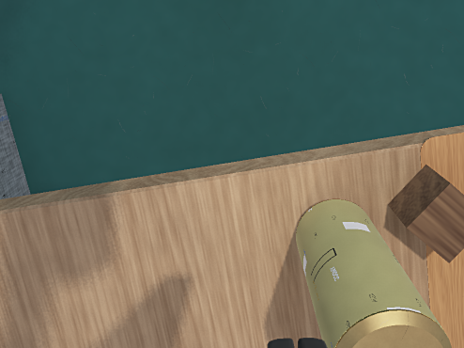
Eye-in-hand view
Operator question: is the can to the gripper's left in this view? No.
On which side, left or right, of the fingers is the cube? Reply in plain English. Right, judging by the image.
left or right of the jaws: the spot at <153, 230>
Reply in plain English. Left, judging by the image.
